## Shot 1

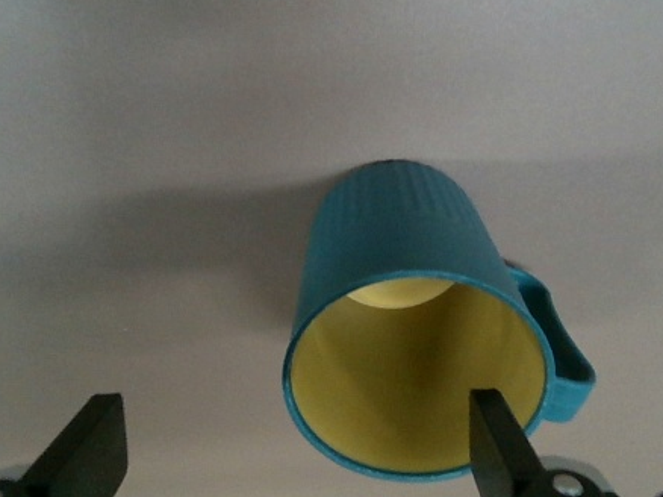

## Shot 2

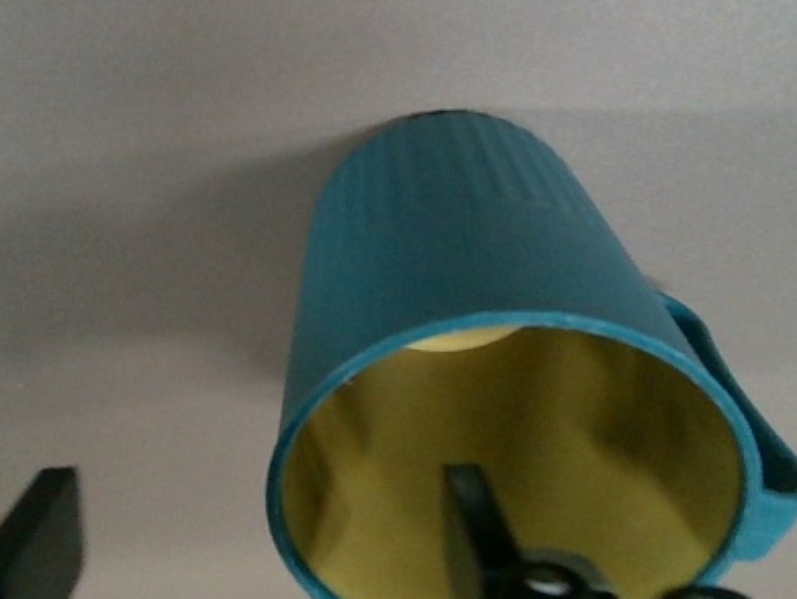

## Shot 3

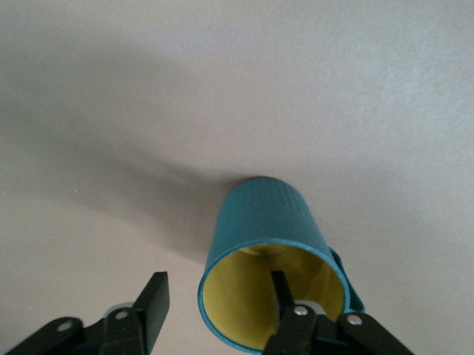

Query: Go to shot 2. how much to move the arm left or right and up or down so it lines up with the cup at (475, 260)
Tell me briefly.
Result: Translate 38 millimeters right and 52 millimeters up.
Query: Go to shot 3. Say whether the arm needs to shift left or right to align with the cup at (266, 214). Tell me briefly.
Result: Right, as far as I can tell.
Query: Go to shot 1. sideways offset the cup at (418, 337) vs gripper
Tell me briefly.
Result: 47 millimeters right or so.
